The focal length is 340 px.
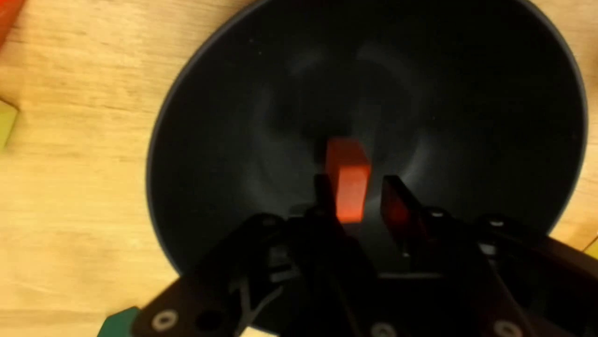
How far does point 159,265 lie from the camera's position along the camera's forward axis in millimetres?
232

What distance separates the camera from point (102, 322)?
0.255 m

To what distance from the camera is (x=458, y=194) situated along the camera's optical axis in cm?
18.9

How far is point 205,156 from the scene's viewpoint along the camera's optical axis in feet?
0.525

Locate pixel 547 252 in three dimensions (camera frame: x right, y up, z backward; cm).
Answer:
(7.5, -2.5, -10.4)

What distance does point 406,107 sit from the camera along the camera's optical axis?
185 mm

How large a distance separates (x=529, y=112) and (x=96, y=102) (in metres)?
0.202

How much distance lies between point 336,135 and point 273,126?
1.41 inches

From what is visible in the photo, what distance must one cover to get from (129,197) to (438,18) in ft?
0.612

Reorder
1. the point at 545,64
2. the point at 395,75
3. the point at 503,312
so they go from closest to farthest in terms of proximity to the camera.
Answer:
the point at 503,312
the point at 545,64
the point at 395,75

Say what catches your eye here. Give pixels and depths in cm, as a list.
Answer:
- red block (351, 186): 15.8 cm

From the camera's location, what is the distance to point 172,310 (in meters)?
0.081

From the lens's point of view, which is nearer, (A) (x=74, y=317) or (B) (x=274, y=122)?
(B) (x=274, y=122)

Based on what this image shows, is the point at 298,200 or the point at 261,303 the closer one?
the point at 261,303

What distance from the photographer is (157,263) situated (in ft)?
0.757

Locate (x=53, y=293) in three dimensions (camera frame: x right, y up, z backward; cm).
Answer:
(-17.0, -8.5, -23.7)

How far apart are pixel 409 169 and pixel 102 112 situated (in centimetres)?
17.2

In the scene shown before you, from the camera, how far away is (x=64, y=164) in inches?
7.49
